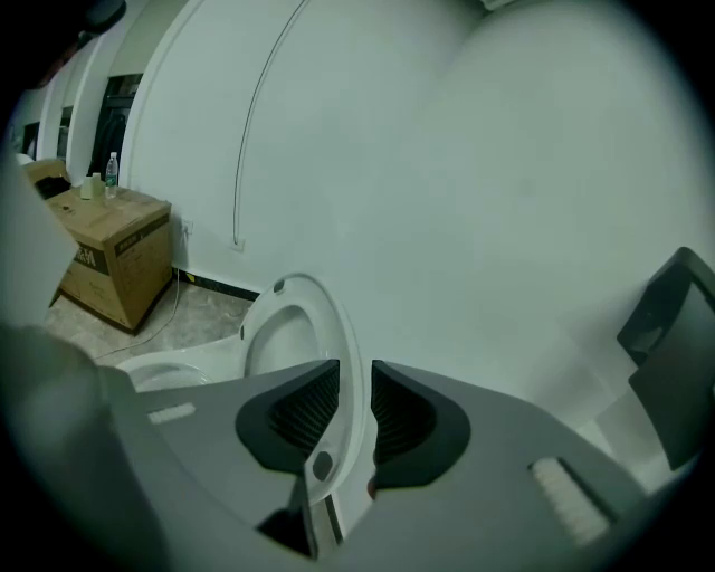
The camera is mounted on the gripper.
viewer distance to the raised toilet seat @ (341, 327) (inches)	6
camera depth of the surface at (306, 164) (inches)	27
depth to the surface at (418, 132) (inches)	22
farther object (the surface at (466, 210) | the surface at (436, 396))	surface at (466, 210)
distance between the surface at (466, 210) and the surface at (258, 215) (inches)	35
3D distance between the surface at (418, 132) and the raised toilet seat @ (341, 327) (inches)	33
